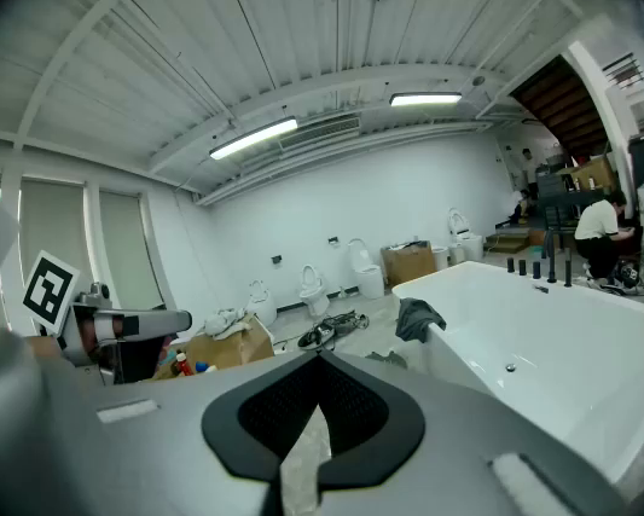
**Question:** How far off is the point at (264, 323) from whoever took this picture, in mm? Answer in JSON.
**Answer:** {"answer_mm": 2828}

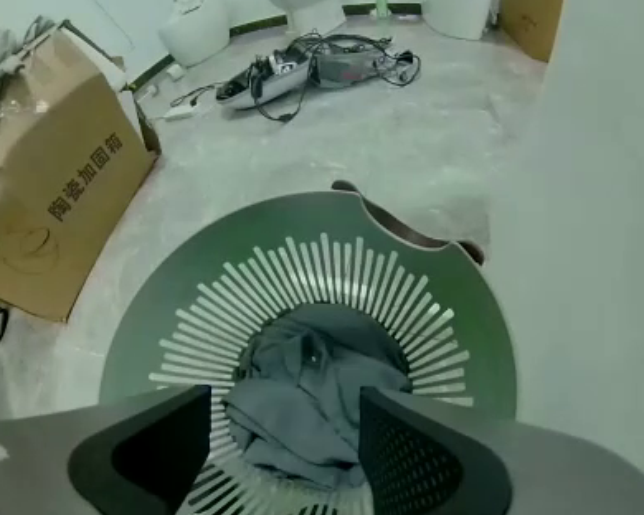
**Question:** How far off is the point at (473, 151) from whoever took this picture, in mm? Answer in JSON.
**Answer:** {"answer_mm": 654}

